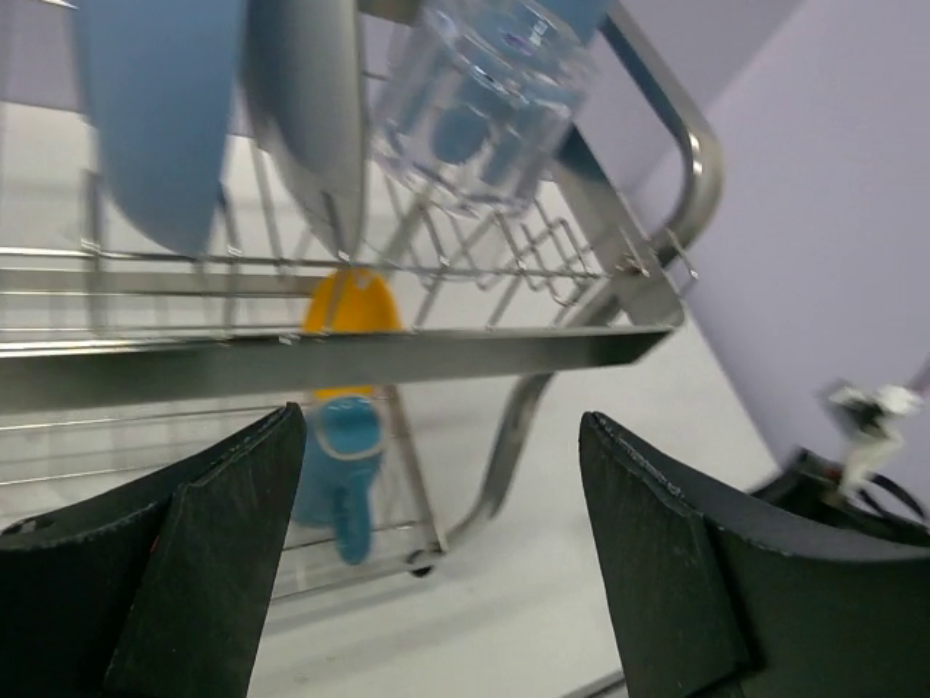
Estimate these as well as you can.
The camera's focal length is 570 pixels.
I need the approach-axis distance from the fingertips to the mug at pixel 337,466. I need it in inches. 4 inches
Would lining up on the mug at pixel 337,466 mean heading right? No
